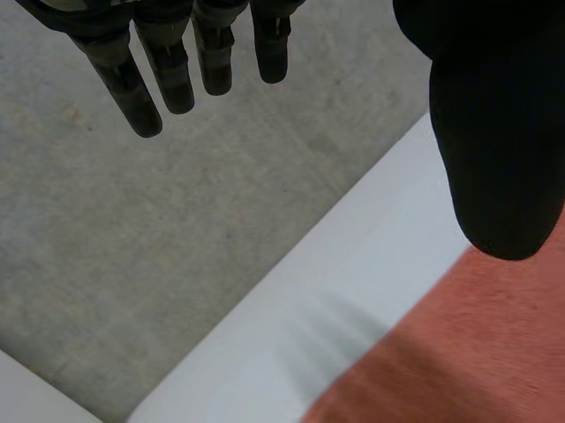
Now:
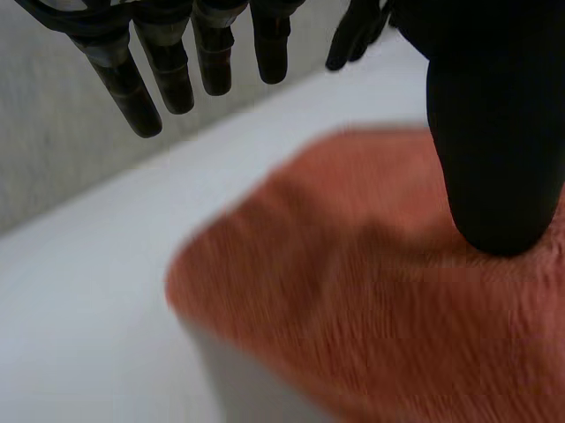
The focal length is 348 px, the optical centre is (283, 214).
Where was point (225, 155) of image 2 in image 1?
[407, 200]
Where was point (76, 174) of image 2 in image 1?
[255, 260]
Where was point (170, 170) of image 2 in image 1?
[350, 230]
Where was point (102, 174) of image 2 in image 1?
[276, 253]
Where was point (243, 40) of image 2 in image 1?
[364, 95]
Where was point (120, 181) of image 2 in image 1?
[297, 255]
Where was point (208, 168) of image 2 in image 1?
[399, 216]
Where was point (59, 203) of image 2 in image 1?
[247, 289]
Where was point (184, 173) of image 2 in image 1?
[372, 228]
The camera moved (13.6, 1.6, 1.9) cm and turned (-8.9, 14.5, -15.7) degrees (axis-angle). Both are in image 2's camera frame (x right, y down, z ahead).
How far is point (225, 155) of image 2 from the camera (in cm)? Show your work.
Match in image 1: (407, 200)
Lens distortion: small
Without the rotation = (407, 200) rotated by (8.9, -14.5, 15.7) degrees = (322, 169)
Parallax in x = 322 − 225 = 97 px
Pixels from centre = 322 − 283 = 39 px
Depth = (focal length × move right − pixels from centre × move ahead) ÷ parallax = (348 × 13.6 − 39 × 1.9) ÷ 97 = (4732.8 − 74.1) ÷ 97 = 4658.7 ÷ 97 = 48.0 cm
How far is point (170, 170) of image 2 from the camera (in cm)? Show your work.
Match in image 1: (350, 230)
Lens distortion: small
Without the rotation = (350, 230) rotated by (8.9, -14.5, 15.7) degrees = (263, 182)
Parallax in x = 263 − 170 = 93 px
Pixels from centre = 263 − 283 = -20 px
Depth = (focal length × move right − pixels from centre × move ahead) ÷ parallax = (348 × 13.6 − (-20) × 1.9) ÷ 93 = (4732.8 − (-38)) ÷ 93 = 4770.8 ÷ 93 = 51.3 cm
